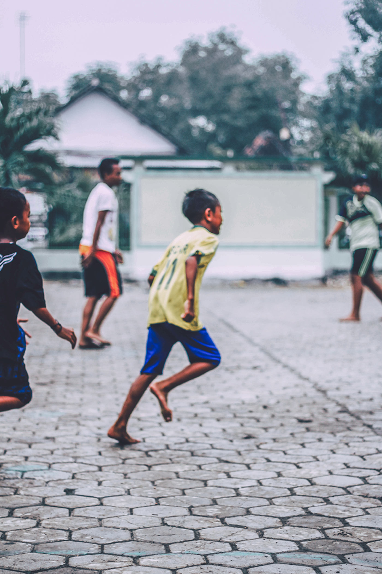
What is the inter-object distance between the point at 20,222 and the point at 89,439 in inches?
81.5

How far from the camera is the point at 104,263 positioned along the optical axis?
14.6 m

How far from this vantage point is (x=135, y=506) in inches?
251

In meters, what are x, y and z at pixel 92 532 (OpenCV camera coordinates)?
(-0.39, 0.96, 5.75)

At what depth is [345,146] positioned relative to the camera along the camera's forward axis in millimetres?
34847

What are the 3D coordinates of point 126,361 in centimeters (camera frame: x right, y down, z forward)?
(-60, 69, 1359)

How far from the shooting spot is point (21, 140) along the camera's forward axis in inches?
1202

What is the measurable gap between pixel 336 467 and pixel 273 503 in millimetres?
1044

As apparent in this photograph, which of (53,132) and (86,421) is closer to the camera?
(86,421)

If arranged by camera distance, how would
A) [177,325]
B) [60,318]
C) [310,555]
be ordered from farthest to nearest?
1. [60,318]
2. [177,325]
3. [310,555]

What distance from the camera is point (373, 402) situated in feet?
33.5

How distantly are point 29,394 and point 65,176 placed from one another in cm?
2748

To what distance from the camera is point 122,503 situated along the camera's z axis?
6446mm

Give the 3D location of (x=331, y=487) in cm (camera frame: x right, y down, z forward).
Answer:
(66, 94, 684)

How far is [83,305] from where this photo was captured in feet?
77.4

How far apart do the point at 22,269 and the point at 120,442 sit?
75.9 inches

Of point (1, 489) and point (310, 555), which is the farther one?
point (1, 489)

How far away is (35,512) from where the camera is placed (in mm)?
6177

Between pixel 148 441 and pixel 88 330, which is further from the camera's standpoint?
pixel 88 330

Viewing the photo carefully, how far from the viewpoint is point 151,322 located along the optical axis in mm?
8150

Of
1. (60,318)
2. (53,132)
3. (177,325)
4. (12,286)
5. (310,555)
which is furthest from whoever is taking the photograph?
(53,132)

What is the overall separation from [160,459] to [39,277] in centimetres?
150

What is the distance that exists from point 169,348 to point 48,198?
2534cm
